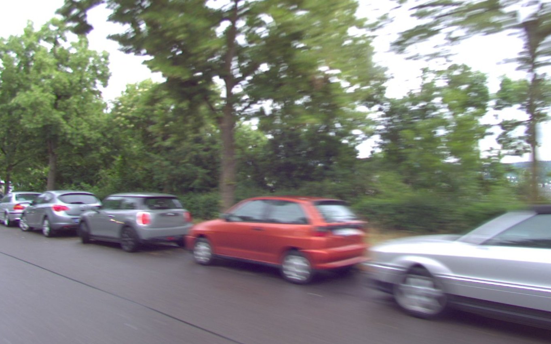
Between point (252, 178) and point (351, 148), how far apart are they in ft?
14.4

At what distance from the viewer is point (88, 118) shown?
2071 cm

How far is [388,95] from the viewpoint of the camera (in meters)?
15.5

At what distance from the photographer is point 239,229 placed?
287 inches

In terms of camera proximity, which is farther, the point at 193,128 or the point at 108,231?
the point at 193,128

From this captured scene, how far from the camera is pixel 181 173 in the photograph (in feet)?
63.1

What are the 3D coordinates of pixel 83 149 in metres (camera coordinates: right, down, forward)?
(-9.77, -1.11, 20.90)

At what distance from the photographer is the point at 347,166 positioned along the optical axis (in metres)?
18.2

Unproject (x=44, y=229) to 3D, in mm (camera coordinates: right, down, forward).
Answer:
(-7395, 1800, 13128)

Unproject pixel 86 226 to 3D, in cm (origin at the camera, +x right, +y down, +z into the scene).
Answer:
(-516, 145, 1116)

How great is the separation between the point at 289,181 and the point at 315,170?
149cm

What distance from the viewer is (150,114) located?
20.6m

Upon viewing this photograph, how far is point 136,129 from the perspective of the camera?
23.2 meters

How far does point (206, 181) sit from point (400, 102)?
945 cm

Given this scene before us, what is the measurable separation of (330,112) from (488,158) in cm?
502

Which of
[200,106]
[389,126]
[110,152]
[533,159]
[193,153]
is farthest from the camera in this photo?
[110,152]

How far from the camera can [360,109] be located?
1236cm

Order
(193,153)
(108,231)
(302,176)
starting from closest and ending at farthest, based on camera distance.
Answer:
(108,231) → (302,176) → (193,153)

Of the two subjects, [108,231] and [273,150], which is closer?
[108,231]

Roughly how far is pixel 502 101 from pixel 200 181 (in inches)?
564

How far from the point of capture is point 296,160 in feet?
52.7

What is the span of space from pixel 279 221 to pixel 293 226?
30cm
